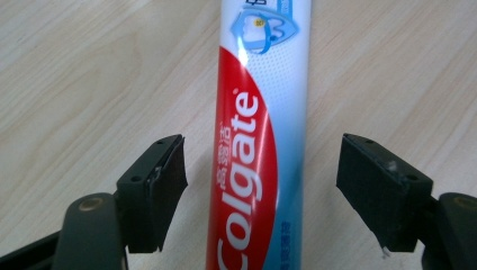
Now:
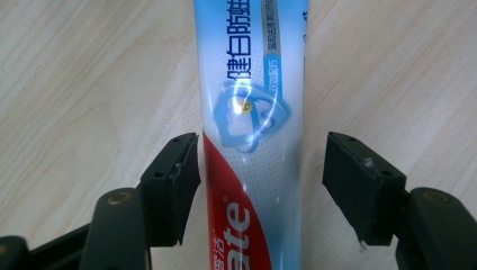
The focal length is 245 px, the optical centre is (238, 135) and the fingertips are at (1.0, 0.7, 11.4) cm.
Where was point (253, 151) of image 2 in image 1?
[264, 52]
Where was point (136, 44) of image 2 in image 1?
out of view
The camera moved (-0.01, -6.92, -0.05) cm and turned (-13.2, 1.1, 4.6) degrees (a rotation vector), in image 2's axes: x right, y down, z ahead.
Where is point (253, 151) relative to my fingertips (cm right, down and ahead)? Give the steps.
Same point in image 1: (264, 52)
Lens distortion: small
Without the rotation = (264, 52) rotated by (13.2, -1.1, -4.6) degrees = (252, -19)
Parallax in y = -19 - 151 = -170 px
Pixels from centre = -19 - 135 = -154 px
Depth = (focal length · move down - pixels from centre · move ahead) / parallax = (245 · (-6.92) - (-154) · (-0.05)) / (-170) = (-1695.4 - 7.7) / (-170) = -1703.1 / (-170) = 10.0 cm
Right of the camera = (x - centre x) · depth / focal length = (253 - 238) · 10.0 / 245 = 0.6 cm
Down from the camera = (y - centre y) · depth / focal length = (151 - 135) · 10.0 / 245 = 0.7 cm
Offset = (right, down, depth) - fingertips = (0.6, 0.7, 10.0) - (1.0, 0.7, 11.4) = (-0.4, 0.0, -1.4) cm
Between the fingers? yes
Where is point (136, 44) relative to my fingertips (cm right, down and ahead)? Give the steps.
Same point in image 1: out of view, so can't triangulate
Depth ≈ 12.7 cm
Right of the camera = (x - centre x) · depth / focal length = (136 - 238) · 12.7 / 245 = -5.3 cm
Down from the camera = (y - centre y) · depth / focal length = (44 - 135) · 12.7 / 245 = -4.7 cm
Offset = (right, down, depth) - fingertips = (-5.3, -4.7, 12.7) - (1.0, 0.7, 11.4) = (-6.3, -5.4, 1.3) cm
Between the fingers? no
